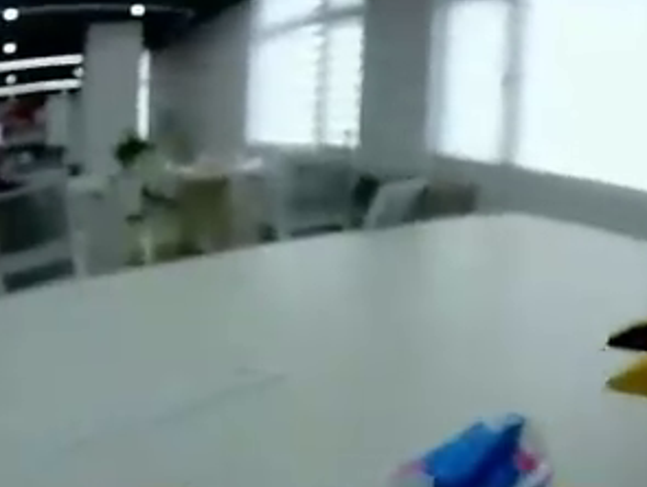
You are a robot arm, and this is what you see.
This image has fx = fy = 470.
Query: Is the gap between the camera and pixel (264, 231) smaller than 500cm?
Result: Yes.
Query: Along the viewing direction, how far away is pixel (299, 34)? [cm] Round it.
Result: 391cm.
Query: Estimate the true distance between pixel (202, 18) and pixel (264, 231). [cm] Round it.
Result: 410cm.
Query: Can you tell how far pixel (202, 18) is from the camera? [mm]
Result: 5393mm.
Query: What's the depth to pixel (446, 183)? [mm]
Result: 2744mm.
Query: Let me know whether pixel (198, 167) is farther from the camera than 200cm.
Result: Yes.
